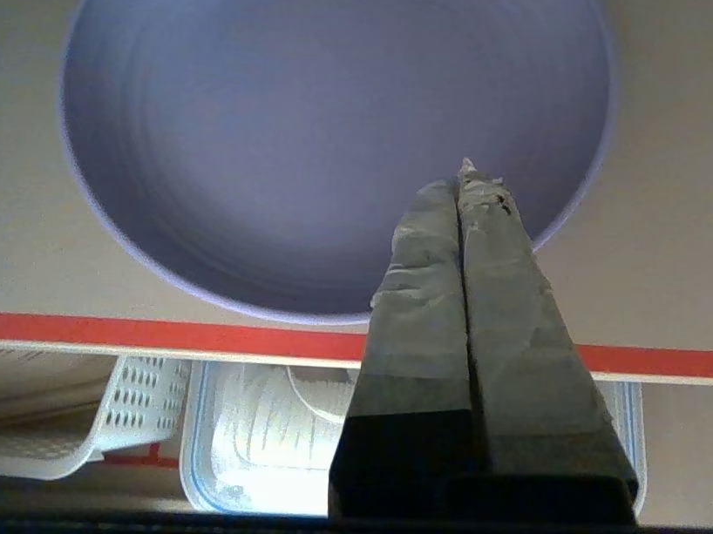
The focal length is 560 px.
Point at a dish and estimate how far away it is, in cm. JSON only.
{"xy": [335, 107], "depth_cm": 23.0}
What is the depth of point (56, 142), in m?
0.220
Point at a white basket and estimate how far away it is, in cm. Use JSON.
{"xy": [75, 431], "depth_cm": 41.2}
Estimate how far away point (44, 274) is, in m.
0.201
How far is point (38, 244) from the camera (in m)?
0.205
